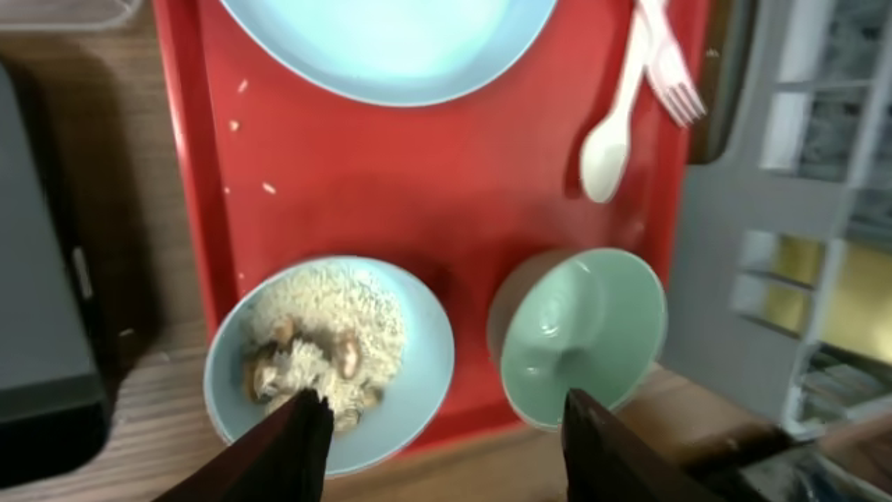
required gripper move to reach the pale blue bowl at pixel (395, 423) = Left by 0.028 metres, down by 0.122 metres and forward by 0.112 metres.
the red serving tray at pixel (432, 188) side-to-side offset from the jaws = Left by 0.008 metres.
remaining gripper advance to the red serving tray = 0.178 metres.
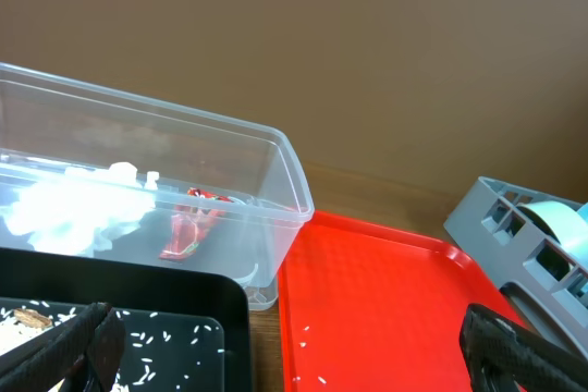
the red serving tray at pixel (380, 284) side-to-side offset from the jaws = Right by 0.101 metres.
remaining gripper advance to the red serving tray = 0.252 metres.
